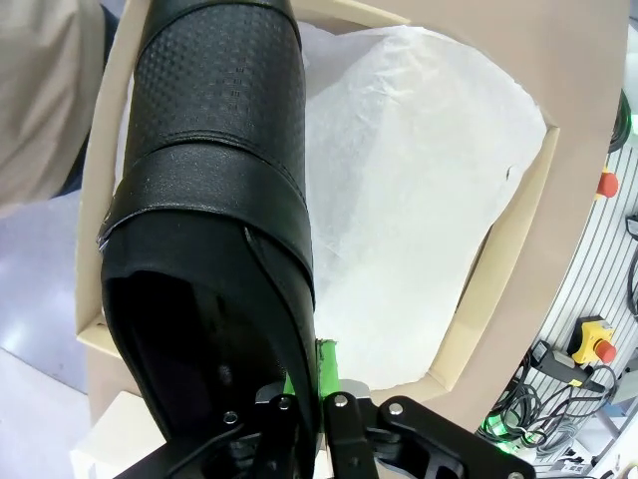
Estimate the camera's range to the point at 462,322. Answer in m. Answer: 0.409 m
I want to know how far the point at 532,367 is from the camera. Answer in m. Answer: 0.601 m
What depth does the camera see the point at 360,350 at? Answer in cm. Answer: 32.6 cm
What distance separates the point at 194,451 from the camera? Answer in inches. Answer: 3.3 in
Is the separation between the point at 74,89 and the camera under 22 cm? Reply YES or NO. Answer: NO
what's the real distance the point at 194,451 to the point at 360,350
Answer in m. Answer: 0.257 m
